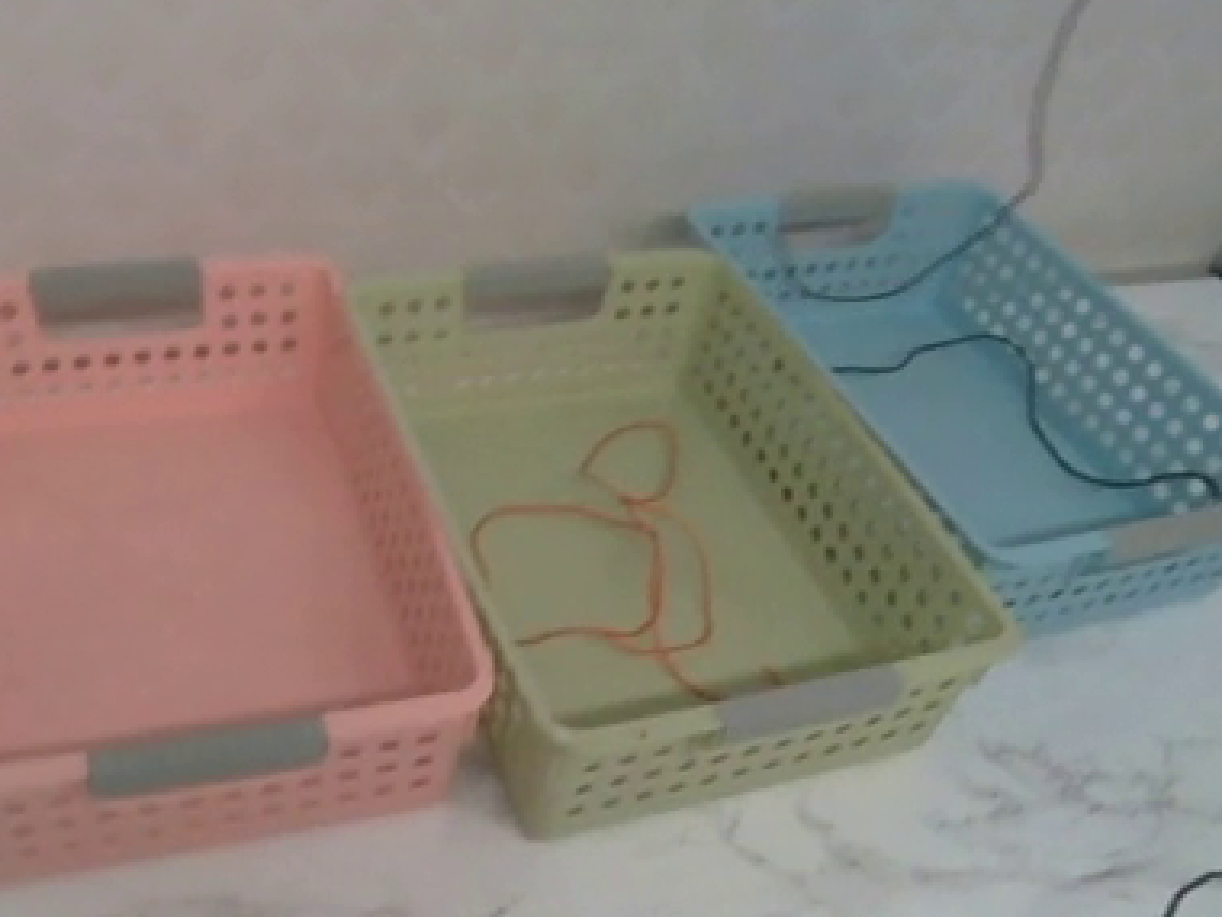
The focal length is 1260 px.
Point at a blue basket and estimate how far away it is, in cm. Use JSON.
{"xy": [1072, 551], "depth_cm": 53.5}
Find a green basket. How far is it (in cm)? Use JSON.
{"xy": [860, 622], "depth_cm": 59.2}
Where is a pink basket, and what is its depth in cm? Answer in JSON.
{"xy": [181, 629], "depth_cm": 55.8}
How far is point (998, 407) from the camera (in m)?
0.74
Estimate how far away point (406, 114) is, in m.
0.65
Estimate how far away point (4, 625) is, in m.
0.55
